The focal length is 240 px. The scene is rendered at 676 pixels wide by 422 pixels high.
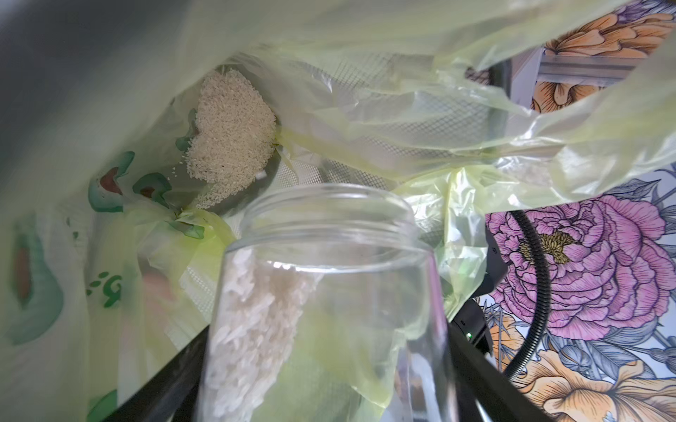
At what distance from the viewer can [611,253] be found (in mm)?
509

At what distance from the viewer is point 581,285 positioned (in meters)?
0.537

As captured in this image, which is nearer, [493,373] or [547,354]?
[493,373]

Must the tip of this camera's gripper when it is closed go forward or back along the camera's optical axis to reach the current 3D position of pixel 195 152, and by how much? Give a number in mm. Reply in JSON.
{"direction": "forward", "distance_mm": 169}

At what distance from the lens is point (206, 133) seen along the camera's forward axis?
0.261m

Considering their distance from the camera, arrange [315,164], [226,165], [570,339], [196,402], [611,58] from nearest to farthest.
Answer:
[196,402] → [315,164] → [226,165] → [611,58] → [570,339]

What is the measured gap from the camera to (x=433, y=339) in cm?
7.7

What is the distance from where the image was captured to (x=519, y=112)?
11.5cm

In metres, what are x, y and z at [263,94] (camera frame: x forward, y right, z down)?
(0.275, -0.078, -0.120)

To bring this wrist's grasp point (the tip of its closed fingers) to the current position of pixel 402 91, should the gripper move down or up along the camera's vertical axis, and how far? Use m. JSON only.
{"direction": "up", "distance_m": 0.109}

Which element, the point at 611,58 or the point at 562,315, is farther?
the point at 562,315

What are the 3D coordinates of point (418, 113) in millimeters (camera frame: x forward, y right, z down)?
(143, 53, -52)

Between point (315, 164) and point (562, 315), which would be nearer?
point (315, 164)

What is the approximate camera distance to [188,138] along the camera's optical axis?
251 mm

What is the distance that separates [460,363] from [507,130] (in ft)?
0.355

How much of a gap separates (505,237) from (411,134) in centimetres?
64.8

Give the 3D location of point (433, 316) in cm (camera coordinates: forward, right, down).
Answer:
(7.9, 3.4, 3.5)

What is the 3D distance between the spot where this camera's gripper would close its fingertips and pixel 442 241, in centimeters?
11.2

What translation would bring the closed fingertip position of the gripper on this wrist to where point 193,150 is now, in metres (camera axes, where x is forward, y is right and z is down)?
(0.167, -0.152, -0.106)

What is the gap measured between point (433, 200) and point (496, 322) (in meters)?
0.682

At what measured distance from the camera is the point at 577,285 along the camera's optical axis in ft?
1.778

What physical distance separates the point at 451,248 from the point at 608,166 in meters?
0.084

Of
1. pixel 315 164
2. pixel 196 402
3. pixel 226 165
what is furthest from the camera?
pixel 226 165

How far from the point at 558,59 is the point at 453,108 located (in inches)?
26.87

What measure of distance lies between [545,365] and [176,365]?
82.3 cm

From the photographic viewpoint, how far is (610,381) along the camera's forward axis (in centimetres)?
50.1

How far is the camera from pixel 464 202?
0.150 m
